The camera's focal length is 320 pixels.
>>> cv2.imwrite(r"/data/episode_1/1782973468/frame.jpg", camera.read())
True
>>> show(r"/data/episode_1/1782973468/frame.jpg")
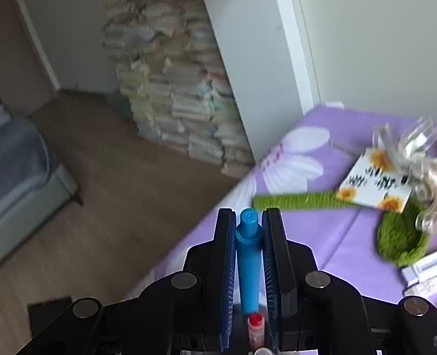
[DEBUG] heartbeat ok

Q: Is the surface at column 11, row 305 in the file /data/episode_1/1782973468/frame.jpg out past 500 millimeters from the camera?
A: yes
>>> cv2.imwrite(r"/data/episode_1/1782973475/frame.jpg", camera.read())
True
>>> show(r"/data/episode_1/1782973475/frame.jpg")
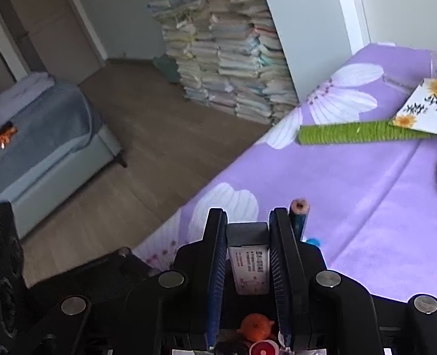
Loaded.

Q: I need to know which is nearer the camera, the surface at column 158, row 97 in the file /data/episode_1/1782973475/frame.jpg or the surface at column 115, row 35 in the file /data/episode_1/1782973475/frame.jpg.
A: the surface at column 158, row 97 in the file /data/episode_1/1782973475/frame.jpg
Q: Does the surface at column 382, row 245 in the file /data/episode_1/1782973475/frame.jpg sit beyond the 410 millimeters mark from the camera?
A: no
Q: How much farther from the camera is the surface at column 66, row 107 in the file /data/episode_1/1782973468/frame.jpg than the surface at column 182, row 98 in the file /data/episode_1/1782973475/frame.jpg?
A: 999 millimeters
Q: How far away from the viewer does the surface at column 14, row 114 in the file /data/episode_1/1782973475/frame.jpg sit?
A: 1583 millimeters
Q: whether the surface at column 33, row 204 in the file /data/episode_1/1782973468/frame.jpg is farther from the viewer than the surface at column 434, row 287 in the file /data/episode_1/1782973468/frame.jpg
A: yes
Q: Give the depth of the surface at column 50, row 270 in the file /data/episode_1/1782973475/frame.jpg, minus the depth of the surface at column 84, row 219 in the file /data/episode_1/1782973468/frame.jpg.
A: -230 millimeters
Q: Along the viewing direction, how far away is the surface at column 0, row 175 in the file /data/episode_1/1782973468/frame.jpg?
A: 1171 millimeters
